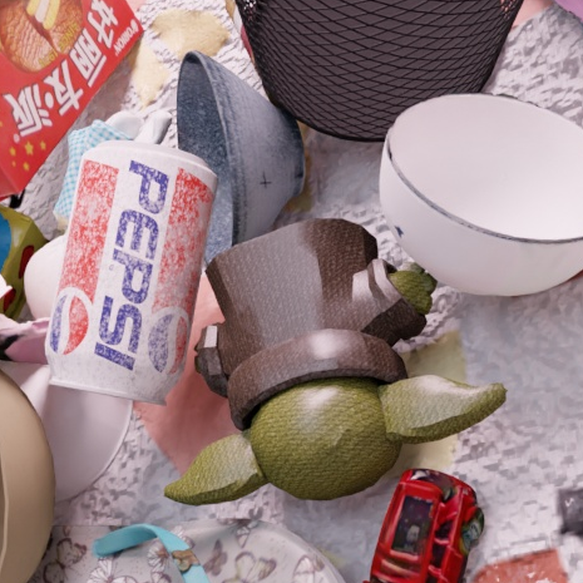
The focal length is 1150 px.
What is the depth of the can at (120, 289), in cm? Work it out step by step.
Edge pixels: (154, 143), (105, 394)
Real size ≈ 14.2 cm
Size in the image = √((154 - 105)² + (394 - 143)²) = 256 px
Distance = focal length · real size / size in the image = 1150 · 14.2 / 256 = 63.8 cm
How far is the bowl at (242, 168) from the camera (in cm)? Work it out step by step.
Edge pixels: (195, 51), (241, 242)
Real size ≈ 11.9 cm
Size in the image = √((241 - 195)² + (242 - 51)²) = 196 px
Distance = focal length · real size / size in the image = 1150 · 11.9 / 196 = 69.8 cm
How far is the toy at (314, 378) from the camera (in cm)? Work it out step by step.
Edge pixels: (205, 382), (500, 384)
Real size ≈ 15.3 cm
Size in the image = √((500 - 205)² + (384 - 382)²) = 295 px
Distance = focal length · real size / size in the image = 1150 · 15.3 / 295 = 59.6 cm
